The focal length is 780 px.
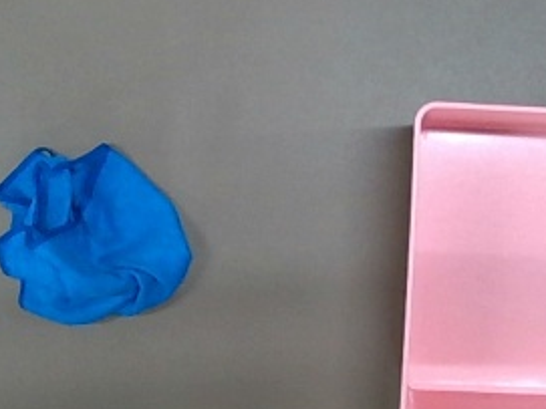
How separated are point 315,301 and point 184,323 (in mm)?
111

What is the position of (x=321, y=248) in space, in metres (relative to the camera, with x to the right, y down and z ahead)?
(0.040, 0.037, 0.640)

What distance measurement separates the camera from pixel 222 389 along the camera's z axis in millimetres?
657

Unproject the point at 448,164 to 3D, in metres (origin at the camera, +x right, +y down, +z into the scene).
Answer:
(0.141, -0.032, 0.622)

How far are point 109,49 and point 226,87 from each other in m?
0.097

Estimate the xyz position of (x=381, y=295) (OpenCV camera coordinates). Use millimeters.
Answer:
(90, 75, 636)

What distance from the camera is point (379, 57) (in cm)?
62.5

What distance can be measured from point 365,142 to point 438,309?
0.149 meters

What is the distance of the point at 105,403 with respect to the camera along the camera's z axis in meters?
0.669

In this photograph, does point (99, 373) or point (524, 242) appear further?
point (99, 373)

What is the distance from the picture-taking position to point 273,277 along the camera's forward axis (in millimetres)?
646

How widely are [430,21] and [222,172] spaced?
20.4cm

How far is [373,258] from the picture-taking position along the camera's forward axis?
0.635m

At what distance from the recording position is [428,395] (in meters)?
0.628

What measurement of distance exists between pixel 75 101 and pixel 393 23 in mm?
261

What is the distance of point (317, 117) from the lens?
633mm

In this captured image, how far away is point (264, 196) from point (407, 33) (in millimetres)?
172

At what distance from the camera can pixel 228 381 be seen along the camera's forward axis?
656mm

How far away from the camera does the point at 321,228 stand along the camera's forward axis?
0.639 m
